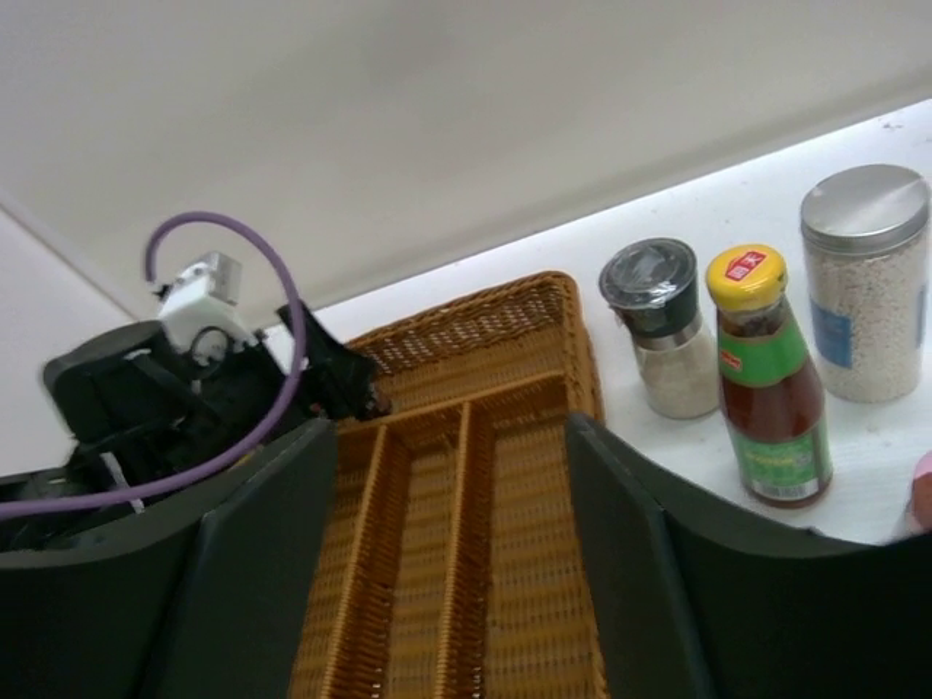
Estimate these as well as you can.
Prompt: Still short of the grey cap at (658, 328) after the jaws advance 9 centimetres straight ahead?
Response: Yes.

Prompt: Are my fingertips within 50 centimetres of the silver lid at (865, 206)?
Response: Yes.

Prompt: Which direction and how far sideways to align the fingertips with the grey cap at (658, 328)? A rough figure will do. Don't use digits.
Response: Thirteen centimetres right.

